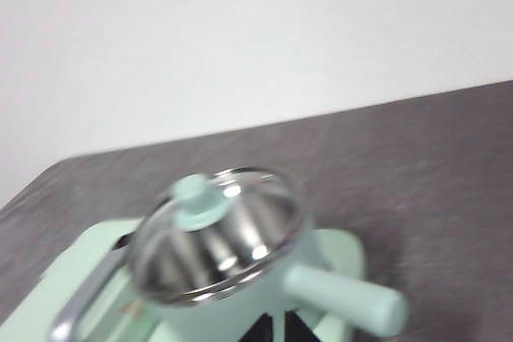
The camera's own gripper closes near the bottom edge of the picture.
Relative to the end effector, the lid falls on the left.
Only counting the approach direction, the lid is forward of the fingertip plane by 240 millimeters.
